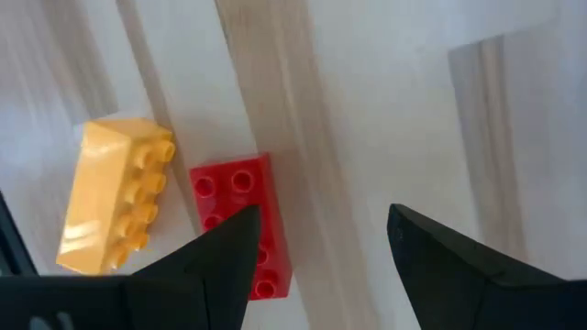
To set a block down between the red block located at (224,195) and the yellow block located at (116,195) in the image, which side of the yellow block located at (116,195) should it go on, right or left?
Right
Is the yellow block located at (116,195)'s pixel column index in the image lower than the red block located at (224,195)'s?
Yes
